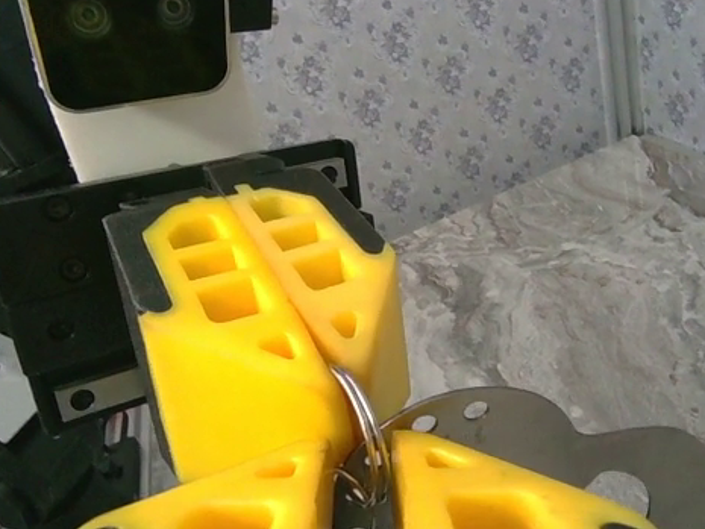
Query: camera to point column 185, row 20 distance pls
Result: 13.8 cm
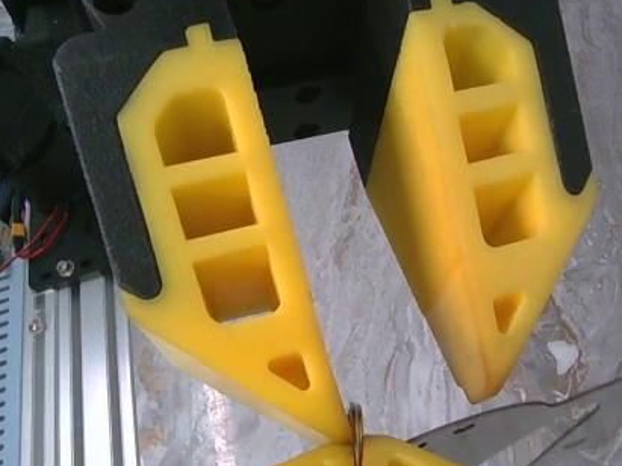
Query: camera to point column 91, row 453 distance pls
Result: 41.9 cm
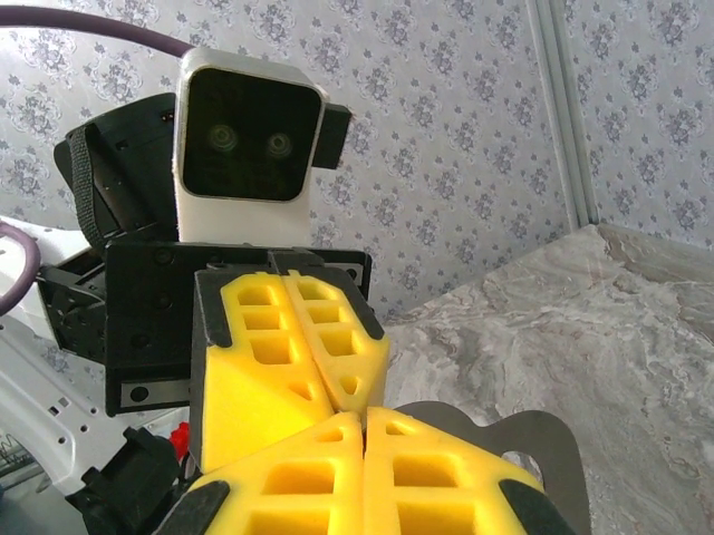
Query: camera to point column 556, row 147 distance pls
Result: 78.5 cm
